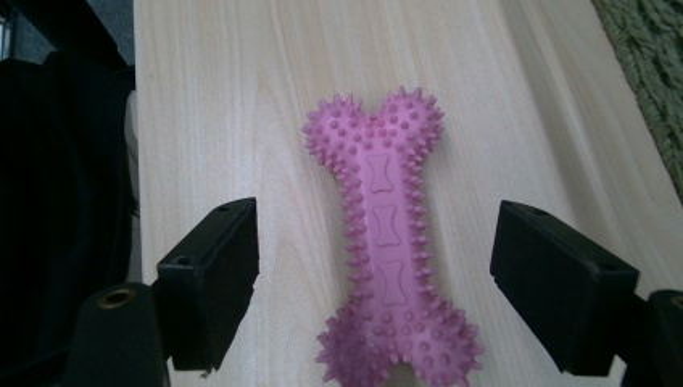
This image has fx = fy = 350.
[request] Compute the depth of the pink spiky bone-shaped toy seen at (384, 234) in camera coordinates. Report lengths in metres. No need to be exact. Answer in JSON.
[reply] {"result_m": 0.13}
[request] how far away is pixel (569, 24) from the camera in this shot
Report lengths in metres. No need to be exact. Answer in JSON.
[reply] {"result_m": 0.17}
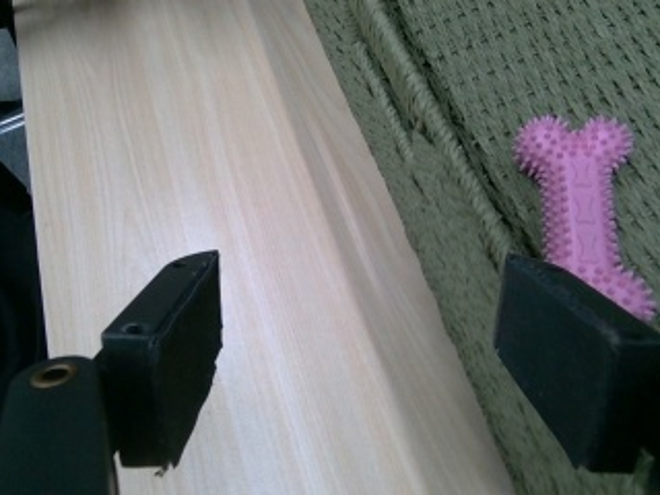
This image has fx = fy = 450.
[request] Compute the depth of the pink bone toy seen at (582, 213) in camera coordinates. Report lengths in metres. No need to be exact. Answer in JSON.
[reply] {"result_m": 0.23}
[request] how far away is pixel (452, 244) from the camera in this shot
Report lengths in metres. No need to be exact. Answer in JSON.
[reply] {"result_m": 0.26}
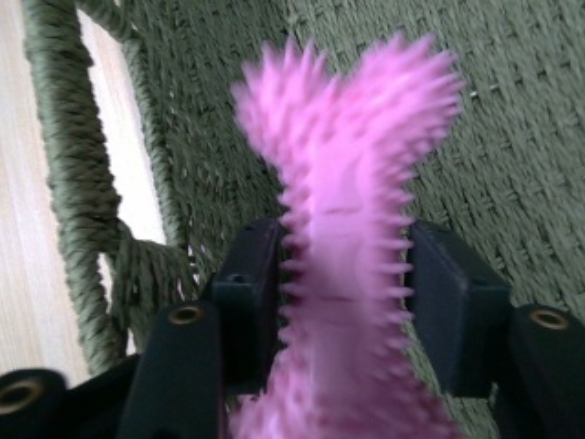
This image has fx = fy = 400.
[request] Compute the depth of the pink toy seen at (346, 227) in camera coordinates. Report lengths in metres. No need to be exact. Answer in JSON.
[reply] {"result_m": 0.08}
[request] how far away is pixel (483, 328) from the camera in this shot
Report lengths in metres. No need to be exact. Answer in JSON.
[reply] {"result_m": 0.07}
